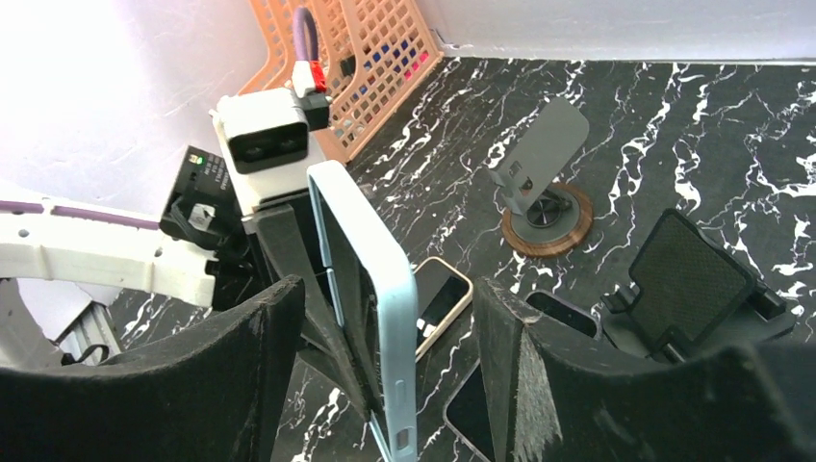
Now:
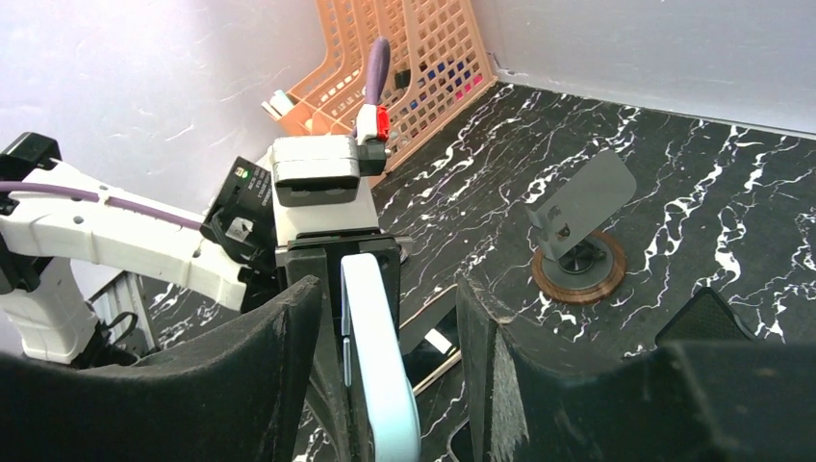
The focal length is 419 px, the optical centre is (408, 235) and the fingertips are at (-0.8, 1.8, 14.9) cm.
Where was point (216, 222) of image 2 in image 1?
[177, 211]
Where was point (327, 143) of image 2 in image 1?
[268, 98]
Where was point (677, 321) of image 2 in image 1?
[647, 249]
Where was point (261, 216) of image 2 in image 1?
[222, 200]
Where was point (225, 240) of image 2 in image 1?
[188, 228]
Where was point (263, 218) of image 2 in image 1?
[224, 203]
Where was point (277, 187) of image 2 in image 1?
[230, 150]
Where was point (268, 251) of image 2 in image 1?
[234, 236]
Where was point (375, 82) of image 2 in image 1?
[303, 42]
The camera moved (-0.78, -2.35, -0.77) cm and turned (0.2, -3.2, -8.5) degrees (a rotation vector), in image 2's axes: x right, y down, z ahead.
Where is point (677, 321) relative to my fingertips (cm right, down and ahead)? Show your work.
Match in image 1: (647, 249)
Lens distortion: small
Without the rotation = (647, 249) rotated by (-0.2, 3.2, 8.5) degrees = (674, 289)
Shift in y = 289 - 321 = -32 px
Pixels from centre = 289 - 235 = 54 px
Depth = (focal length × move down - pixels from centre × move ahead) / shift = (419 × (-2.35) - 54 × (-0.77)) / (-32) = (-984.65 - (-41.58)) / (-32) = -943.07 / (-32) = 29.5 cm
Right of the camera ≈ 19.2 cm
Down from the camera ≈ 6.2 cm
Offset = (right, down, depth) - fingertips = (19.2, 6.2, 29.5) - (-0.8, 1.8, 14.9) = (20.0, 4.4, 14.6) cm
Would closing now pinch that exact spot? no
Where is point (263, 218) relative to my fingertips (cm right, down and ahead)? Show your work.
Match in image 1: (224, 203)
Lens distortion: small
Without the rotation = (224, 203) rotated by (-0.2, 3.2, 8.5) degrees = (258, 181)
Shift in y = 181 - 218 = -37 px
Pixels from centre = 181 - 235 = -54 px
Depth = (focal length × move down - pixels from centre × move ahead) / shift = (419 × (-2.35) - (-54) × (-0.77)) / (-37) = (-984.65 - 41.58) / (-37) = -1026.23 / (-37) = 27.7 cm
Right of the camera = (x - centre x) × depth / focal length = (263 - 408) × 27.7 / 419 = -9.6 cm
Down from the camera = (y - centre y) × depth / focal length = (218 - 235) × 27.7 / 419 = -1.1 cm
Offset = (right, down, depth) - fingertips = (-9.6, -1.1, 27.7) - (-0.8, 1.8, 14.9) = (-8.8, -2.9, 12.8) cm
Would closing now pinch that exact spot? no
